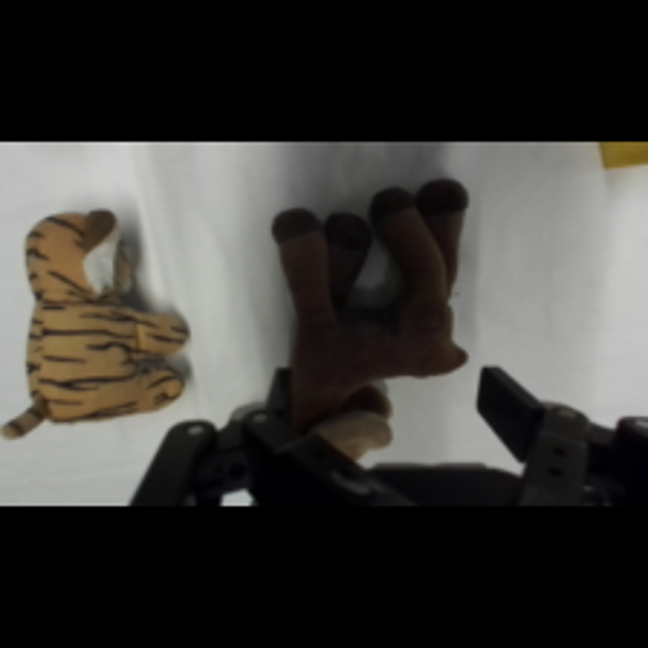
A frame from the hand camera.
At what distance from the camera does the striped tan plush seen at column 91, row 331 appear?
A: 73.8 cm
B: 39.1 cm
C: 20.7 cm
C
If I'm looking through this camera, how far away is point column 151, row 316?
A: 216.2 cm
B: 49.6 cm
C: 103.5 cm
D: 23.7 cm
D
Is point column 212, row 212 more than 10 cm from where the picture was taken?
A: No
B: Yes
B
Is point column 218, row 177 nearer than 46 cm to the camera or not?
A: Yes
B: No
A
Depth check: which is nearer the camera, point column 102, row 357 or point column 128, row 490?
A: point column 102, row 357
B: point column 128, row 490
A
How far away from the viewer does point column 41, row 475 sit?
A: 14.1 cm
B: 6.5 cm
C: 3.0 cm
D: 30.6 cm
D
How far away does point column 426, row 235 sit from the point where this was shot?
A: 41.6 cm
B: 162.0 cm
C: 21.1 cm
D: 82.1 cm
C
